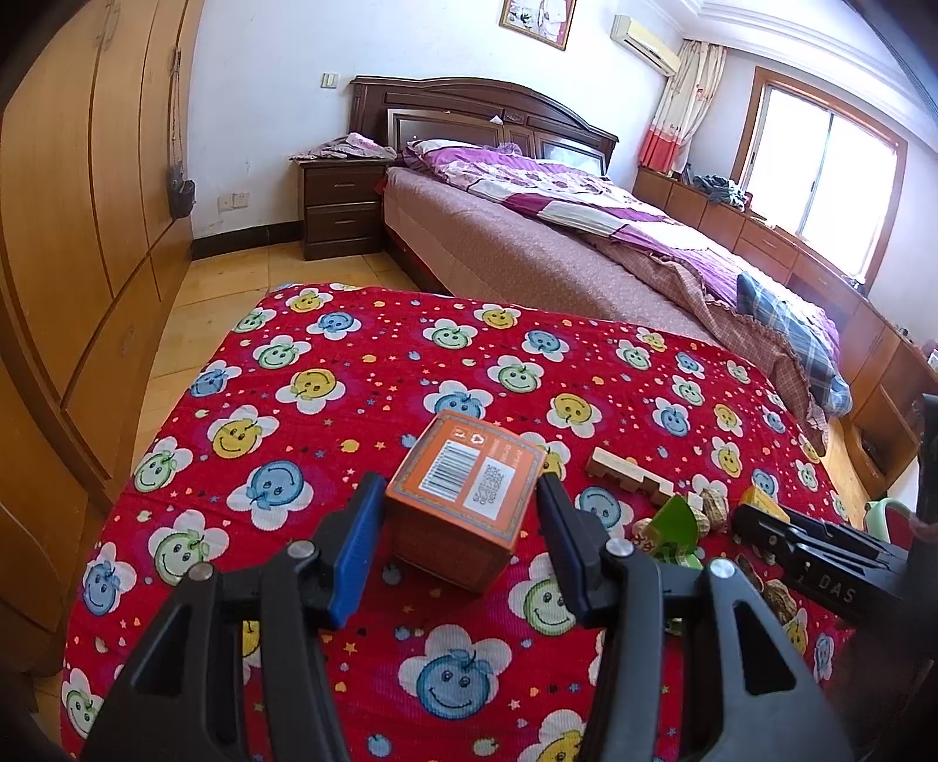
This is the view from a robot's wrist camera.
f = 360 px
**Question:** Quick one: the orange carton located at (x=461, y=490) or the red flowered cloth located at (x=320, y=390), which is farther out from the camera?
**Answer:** The red flowered cloth.

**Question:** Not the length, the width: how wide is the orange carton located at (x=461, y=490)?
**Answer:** About 4.2 cm.

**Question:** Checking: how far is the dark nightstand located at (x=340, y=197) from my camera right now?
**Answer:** About 149.0 cm.

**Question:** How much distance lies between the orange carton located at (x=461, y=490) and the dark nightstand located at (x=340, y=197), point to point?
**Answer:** About 177.9 cm.

